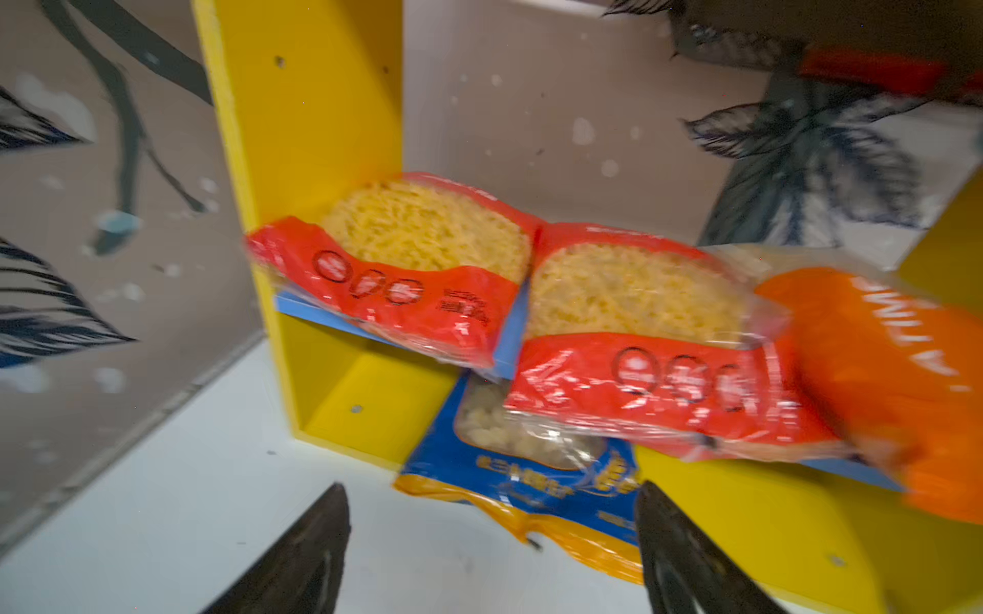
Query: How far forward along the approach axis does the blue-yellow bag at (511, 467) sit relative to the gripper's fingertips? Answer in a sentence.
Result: Moving straight along its axis, the tool tip reaches the level of the blue-yellow bag at (511, 467) after 11.0 cm.
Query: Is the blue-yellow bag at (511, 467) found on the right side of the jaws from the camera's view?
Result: Yes
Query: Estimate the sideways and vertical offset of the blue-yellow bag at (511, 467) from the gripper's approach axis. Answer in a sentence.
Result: The alignment correction needed for the blue-yellow bag at (511, 467) in the gripper's frame is 1.6 cm right and 12.6 cm down.
